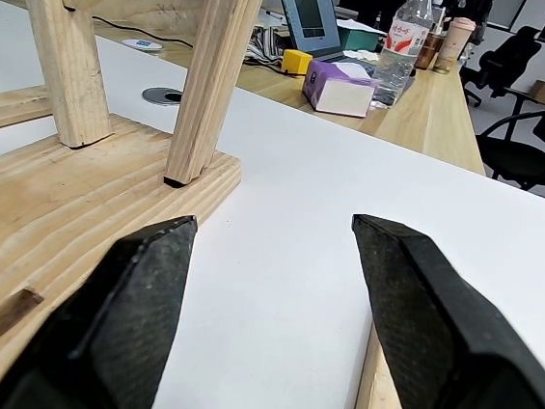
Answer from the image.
Between the spot at (313, 366) and the spot at (162, 365), the lens is nearest to the spot at (162, 365).
The spot at (151, 302) sits 6.9 cm from the camera.
By my estimate, the spot at (25, 151) is 21.9 cm from the camera.
Of the spot at (415, 52) and the spot at (28, 129), the one with the larger depth is the spot at (415, 52).
The Euclidean distance from the spot at (25, 151) to the spot at (415, 52) measures 64.1 cm.
As the crow flies, the spot at (151, 302) to the spot at (313, 366) is 12.3 cm.
The photo places the spot at (148, 126) at a depth of 28.6 cm.
